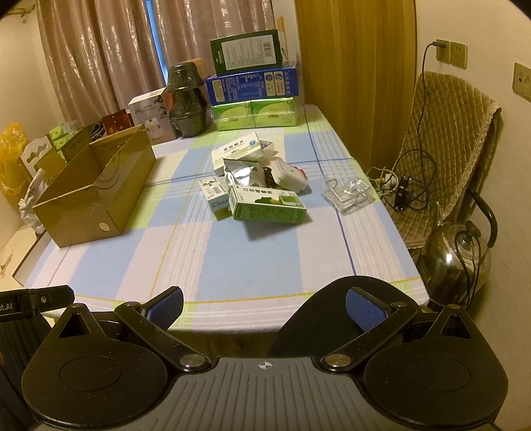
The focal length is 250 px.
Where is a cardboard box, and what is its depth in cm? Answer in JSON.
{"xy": [89, 202], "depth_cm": 39.1}
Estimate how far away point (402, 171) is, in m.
0.95
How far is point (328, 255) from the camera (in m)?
0.36
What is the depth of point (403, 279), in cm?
30.1
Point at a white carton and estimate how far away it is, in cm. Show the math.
Pixel: (246, 147)
Edge pixels: (212, 163), (260, 144)
Size in the image = sqrt((260 - 212)^2 + (163 - 144)^2) = 52 px
Real size ≈ 12.1 cm
Distance from the camera = focal length * real size / size in the image = 250 * 12.1 / 52 = 58.2 cm
